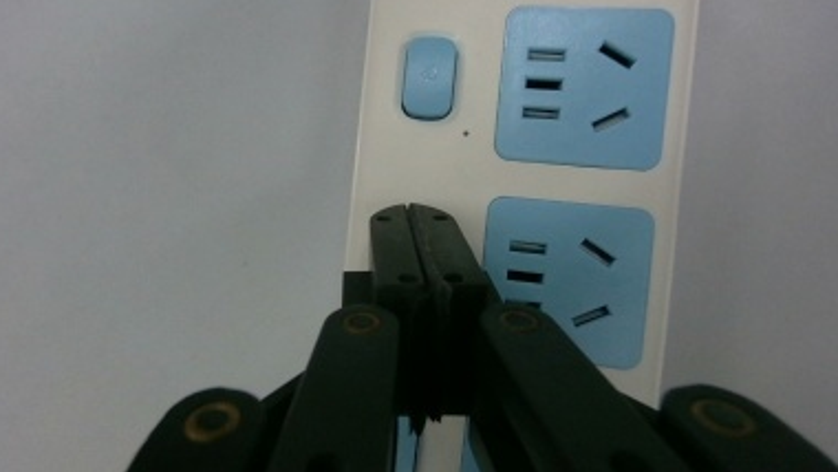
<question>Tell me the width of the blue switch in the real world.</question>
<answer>1.1 centimeters.</answer>
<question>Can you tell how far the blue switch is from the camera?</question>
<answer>10.8 centimeters.</answer>
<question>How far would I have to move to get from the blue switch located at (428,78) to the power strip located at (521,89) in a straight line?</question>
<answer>2.0 centimeters.</answer>
